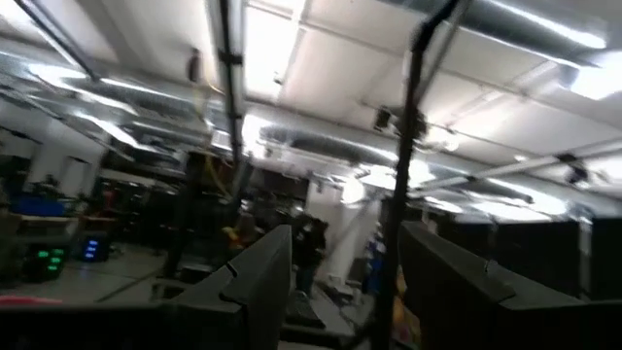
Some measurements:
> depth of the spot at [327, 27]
2721 mm
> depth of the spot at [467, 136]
4118 mm
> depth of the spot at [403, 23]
2531 mm
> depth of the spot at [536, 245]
2547 mm
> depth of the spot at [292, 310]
1275 mm
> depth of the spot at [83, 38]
3682 mm
